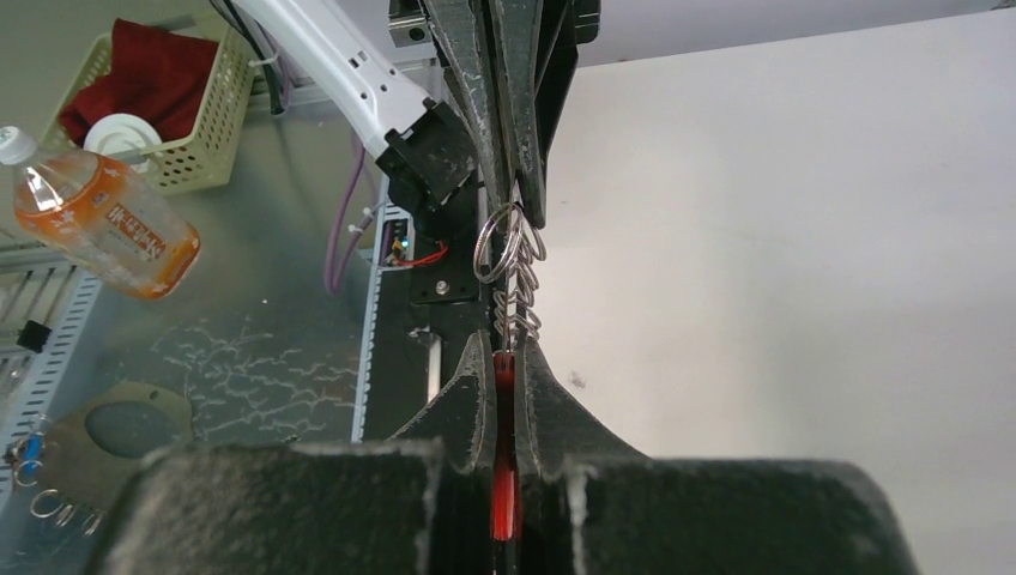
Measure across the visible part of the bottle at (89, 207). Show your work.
Actual span: about 10.0 cm
Edges: (61, 252), (119, 161)
Apparent span = sqrt((119 - 61)^2 + (252 - 161)^2) = 108 px
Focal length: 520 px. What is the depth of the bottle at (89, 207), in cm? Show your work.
Distance = focal length * actual span / apparent span = 520 * 10.0 / 108 = 48.1 cm
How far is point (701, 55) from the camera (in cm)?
67.6
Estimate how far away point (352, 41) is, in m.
0.428
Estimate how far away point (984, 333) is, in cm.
44.2
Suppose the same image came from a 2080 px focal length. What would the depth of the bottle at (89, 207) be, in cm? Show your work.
Distance = focal length * actual span / apparent span = 2080 * 10.0 / 108 = 192.6 cm
